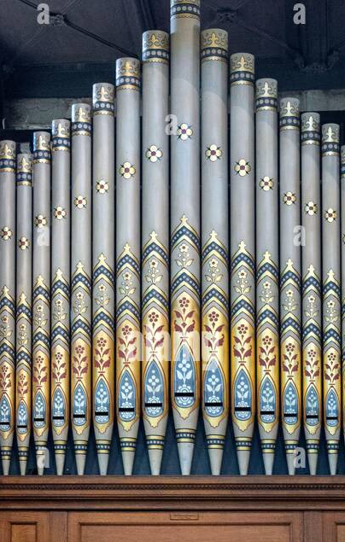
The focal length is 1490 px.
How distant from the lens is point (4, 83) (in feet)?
48.2

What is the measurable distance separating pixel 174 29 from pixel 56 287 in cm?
222

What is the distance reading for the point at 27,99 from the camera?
14.7 metres

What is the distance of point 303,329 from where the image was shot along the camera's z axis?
1123 centimetres

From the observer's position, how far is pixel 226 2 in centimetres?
1418

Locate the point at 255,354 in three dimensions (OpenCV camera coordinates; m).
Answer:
(0.62, 0.63, 11.17)

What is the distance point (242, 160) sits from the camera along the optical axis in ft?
37.9

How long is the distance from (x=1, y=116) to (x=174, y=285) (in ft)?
13.2

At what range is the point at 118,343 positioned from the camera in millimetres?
11281

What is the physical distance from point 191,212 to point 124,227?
0.53 meters

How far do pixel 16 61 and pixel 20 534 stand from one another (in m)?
5.17

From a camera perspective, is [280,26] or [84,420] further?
[280,26]

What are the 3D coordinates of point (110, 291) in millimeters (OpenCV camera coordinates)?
(-474, 157, 11437)

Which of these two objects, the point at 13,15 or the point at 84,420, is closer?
the point at 84,420

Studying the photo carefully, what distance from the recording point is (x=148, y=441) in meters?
11.2

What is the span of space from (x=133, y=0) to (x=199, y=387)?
4.32m

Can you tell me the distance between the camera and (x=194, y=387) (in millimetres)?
11091

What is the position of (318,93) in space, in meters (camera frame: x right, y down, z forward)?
(1.37, -1.66, 14.13)

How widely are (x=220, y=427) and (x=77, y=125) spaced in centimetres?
265

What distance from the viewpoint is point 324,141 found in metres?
11.7

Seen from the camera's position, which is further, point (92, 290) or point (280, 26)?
point (280, 26)
